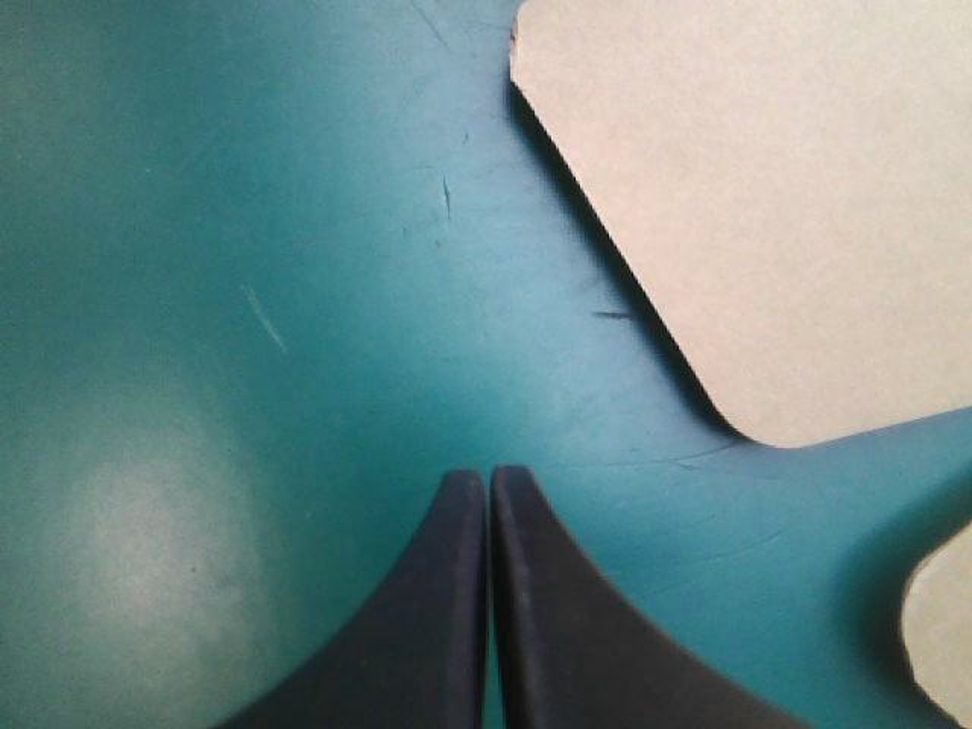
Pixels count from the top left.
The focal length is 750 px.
[request] If I wanted my jaws lined up with the box near (758, 196), how far would I slide sideways (meters)?
[reply] right by 0.068 meters
[request] How far does the TCP still need to travel forward to reach the level of the box near (758, 196) (meters)?
[reply] 0.083 meters
[request] How much up-down offset separates the box near (758, 196) from the TCP's approach line in the tool frame (meters)?
[reply] up by 0.036 meters
